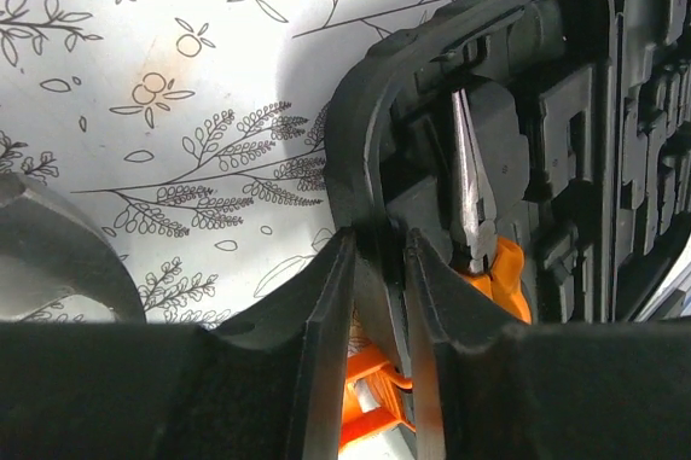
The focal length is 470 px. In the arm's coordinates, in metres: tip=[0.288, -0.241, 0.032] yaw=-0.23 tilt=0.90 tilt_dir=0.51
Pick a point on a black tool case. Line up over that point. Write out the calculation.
Black tool case: pixel (584, 62)
Spot straight below the gripper: (335, 215)
Gap right in the image ≈ 0.116 m
Gap up in the image ≈ 0.048 m
Image right, in the arm's axes = (cos(yaw), sin(yaw)) = (cos(-0.23), sin(-0.23)) = (0.974, -0.228)
Image up, in the arm's axes = (-sin(yaw), cos(yaw)) = (0.228, 0.974)
Move = gap right × image right + gap up × image up = 0.116 × (0.974, -0.228) + 0.048 × (0.228, 0.974) = (0.124, 0.020) m
New position = tip + move = (0.288, -0.241) + (0.124, 0.020) = (0.412, -0.221) m
Distance to move = √(0.124² + 0.020²) = 0.126 m
Lined up before the move (within 0.02 m)? 0.126 ≥ 0.02, so no
